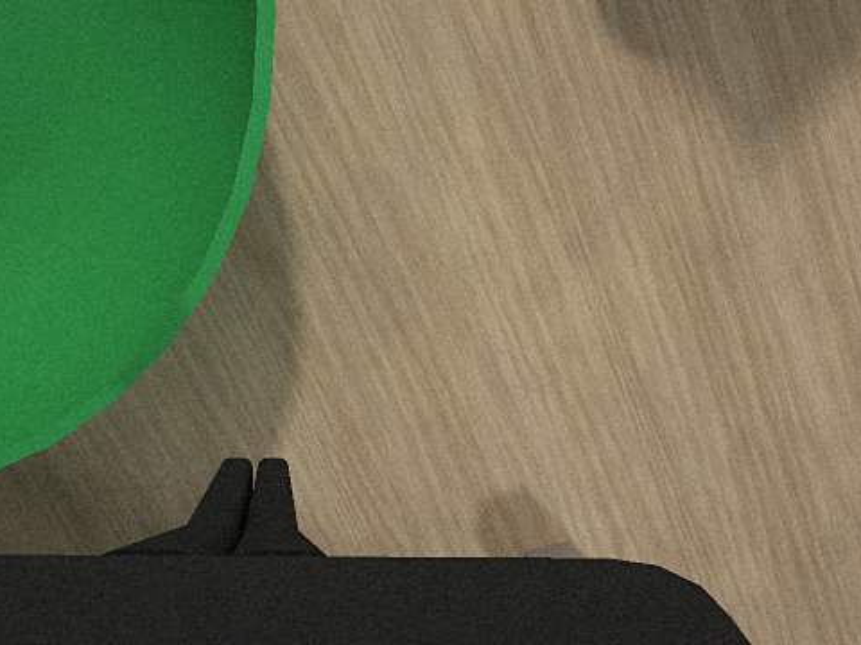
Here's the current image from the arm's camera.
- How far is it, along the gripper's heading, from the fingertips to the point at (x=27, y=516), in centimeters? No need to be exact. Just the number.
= 6
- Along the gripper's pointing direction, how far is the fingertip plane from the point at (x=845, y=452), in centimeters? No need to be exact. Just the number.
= 6
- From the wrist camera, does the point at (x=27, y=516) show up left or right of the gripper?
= left
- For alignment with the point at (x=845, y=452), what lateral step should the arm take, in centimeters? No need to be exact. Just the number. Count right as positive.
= +14
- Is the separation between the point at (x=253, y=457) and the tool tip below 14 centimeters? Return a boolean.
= true
